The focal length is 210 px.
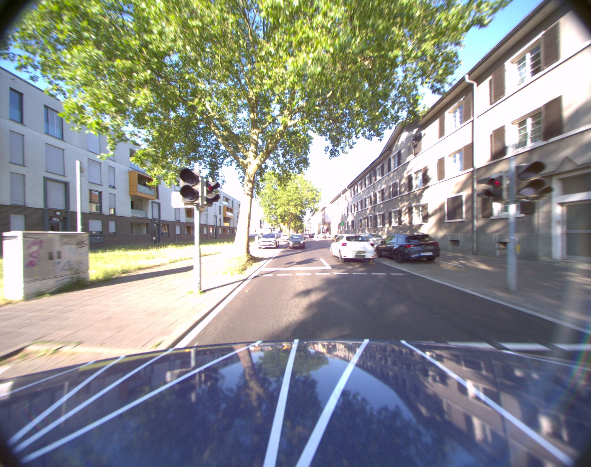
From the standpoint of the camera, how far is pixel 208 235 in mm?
45969

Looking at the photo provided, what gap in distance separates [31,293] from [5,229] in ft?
56.0

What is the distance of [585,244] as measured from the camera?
745 cm

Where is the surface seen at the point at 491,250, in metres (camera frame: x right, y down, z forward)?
(9.78, 0.75, 10.40)

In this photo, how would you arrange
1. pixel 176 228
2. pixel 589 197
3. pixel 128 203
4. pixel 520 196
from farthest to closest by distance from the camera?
pixel 176 228
pixel 128 203
pixel 589 197
pixel 520 196

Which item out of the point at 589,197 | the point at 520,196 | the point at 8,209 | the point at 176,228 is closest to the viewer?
the point at 520,196

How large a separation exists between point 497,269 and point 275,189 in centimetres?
4890

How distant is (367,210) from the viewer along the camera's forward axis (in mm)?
29056

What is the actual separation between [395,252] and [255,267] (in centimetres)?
713

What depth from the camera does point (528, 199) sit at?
4663mm

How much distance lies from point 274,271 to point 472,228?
11.2m

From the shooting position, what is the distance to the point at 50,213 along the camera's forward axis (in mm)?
16665

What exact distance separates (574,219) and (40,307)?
16389 mm

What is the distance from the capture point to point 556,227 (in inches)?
318

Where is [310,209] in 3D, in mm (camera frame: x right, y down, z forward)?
(4178, -7699, 60817)

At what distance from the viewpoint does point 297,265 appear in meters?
10.8

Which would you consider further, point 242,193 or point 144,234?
point 144,234

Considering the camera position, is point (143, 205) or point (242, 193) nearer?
point (242, 193)

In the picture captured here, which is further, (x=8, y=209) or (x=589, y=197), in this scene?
(x=8, y=209)

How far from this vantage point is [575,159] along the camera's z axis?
7.27 m

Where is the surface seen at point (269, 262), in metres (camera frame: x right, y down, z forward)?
(-1.64, 1.56, 12.38)

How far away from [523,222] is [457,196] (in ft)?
13.4

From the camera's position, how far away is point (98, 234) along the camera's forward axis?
68.5 feet
